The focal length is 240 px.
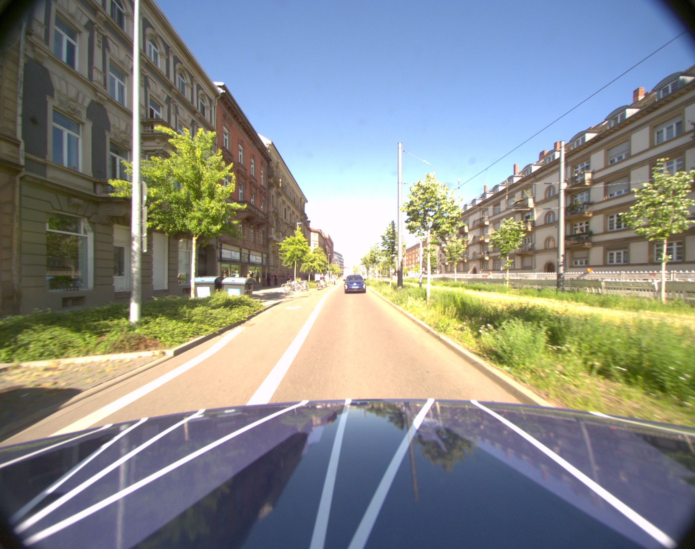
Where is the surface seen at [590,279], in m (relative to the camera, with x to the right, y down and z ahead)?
(16.11, 0.18, 16.25)

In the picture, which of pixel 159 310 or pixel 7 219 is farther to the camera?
pixel 7 219

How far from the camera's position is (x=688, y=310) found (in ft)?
31.8

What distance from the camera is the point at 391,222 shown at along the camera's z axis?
65.6 feet

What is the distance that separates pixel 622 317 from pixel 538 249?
2806 cm

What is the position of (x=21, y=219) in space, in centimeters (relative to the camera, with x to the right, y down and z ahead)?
(-1104, -196, 823)

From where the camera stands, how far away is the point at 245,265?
2610 cm

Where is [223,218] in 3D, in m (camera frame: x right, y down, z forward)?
(-5.33, -2.50, 10.38)

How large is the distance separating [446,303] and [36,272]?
15111mm

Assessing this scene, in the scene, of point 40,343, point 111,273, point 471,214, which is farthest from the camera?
point 471,214

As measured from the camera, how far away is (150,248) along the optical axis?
13.3 meters

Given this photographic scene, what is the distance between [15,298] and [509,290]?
26.6 meters

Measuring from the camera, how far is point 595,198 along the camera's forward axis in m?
24.7

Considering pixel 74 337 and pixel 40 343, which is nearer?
pixel 40 343

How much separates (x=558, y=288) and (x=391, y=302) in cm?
1132

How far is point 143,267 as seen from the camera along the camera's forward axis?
13.0 metres

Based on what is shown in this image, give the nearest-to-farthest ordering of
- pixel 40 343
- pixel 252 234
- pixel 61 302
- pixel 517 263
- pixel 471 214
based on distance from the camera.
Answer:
pixel 40 343
pixel 61 302
pixel 252 234
pixel 517 263
pixel 471 214

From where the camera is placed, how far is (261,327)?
8.31 meters

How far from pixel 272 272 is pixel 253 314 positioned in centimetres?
2394

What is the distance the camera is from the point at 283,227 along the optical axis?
39.7 meters

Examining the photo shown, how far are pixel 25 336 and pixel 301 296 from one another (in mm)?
14881

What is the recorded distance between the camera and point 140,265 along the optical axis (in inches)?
505
